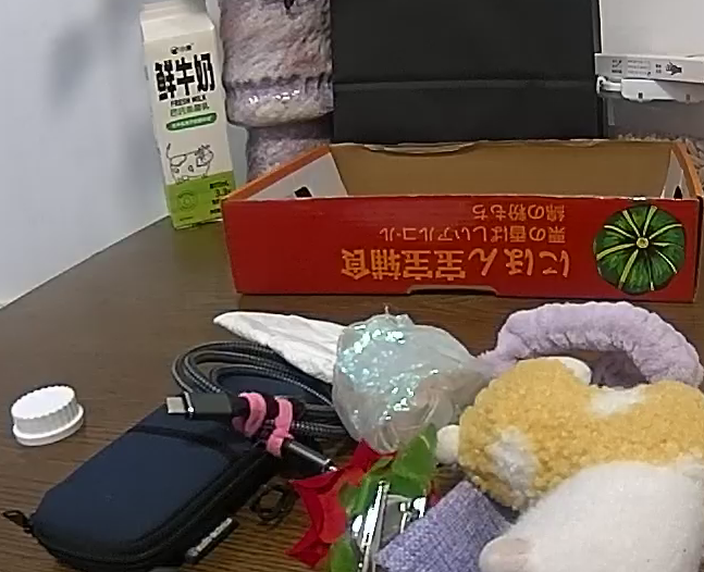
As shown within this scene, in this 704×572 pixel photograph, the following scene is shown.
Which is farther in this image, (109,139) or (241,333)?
(109,139)

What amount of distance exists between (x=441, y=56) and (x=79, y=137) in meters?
0.544

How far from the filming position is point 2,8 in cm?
101.9

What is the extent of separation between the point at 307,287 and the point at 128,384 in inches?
6.09

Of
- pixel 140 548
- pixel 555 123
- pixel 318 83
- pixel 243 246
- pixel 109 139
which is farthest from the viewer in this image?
pixel 109 139

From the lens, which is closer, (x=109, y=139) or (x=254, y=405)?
(x=254, y=405)

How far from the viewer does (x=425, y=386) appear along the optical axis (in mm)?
322

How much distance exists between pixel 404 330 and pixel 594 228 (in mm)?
200

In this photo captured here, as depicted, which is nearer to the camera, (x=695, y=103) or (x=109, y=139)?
(x=695, y=103)

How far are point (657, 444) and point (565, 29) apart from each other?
0.525 metres

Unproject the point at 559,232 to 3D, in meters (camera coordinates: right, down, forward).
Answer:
(0.130, -0.035, 0.500)

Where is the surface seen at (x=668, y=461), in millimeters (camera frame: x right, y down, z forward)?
(98, 53, 233)

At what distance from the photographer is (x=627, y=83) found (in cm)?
67.2

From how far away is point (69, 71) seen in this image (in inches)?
39.91

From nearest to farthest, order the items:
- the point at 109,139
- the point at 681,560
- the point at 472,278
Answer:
the point at 681,560, the point at 472,278, the point at 109,139

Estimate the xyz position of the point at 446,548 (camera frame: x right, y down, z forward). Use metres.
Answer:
(0.029, 0.083, 0.245)

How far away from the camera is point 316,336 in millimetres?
433

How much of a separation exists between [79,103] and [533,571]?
970mm

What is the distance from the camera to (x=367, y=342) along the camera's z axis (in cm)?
34.1

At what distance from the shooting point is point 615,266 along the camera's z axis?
0.497 metres

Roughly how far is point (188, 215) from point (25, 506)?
503 mm

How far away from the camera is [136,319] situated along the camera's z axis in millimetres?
577

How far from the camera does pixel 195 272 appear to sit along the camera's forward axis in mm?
671
